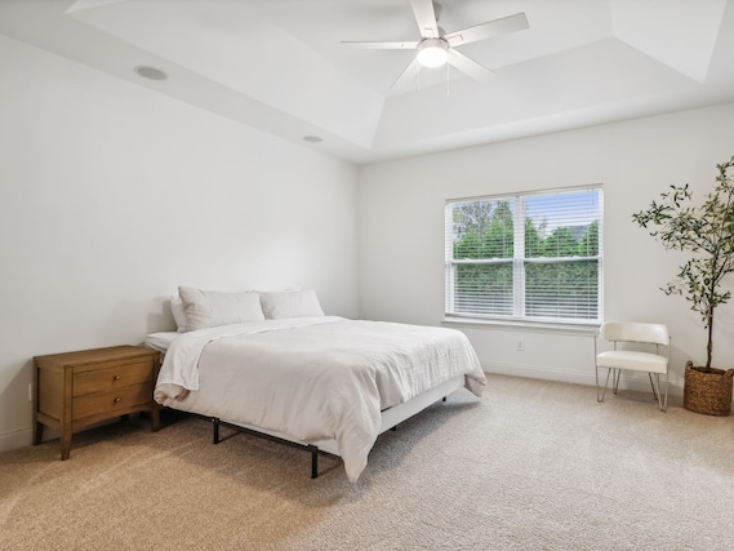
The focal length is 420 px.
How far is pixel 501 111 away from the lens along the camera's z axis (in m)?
4.14

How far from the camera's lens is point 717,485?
7.40ft

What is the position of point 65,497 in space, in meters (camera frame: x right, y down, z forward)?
(-1.58, 1.16, 2.24)

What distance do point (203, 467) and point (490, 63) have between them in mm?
3975

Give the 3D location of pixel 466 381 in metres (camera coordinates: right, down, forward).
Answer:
(0.90, 0.96, 3.77)

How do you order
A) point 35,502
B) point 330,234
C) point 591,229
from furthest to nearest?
point 330,234
point 591,229
point 35,502

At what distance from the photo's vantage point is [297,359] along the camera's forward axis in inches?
100

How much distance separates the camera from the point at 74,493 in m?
2.28

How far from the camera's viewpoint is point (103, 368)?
286cm

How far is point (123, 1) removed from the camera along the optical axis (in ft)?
8.72

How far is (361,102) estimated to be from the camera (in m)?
4.54

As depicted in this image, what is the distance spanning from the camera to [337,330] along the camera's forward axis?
3550 millimetres

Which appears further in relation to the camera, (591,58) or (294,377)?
(591,58)

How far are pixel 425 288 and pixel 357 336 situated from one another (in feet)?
7.72

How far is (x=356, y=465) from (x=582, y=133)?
4.03 meters

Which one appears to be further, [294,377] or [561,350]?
[561,350]

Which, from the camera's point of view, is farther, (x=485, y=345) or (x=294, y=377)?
(x=485, y=345)

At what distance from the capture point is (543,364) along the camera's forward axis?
15.0ft

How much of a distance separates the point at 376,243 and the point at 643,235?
3161mm

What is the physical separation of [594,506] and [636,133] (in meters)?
3.61

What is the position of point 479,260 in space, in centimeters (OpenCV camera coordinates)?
(138, -19, 510)

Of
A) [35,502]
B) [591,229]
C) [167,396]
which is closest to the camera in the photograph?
[35,502]

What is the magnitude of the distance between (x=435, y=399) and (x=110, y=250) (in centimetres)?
281
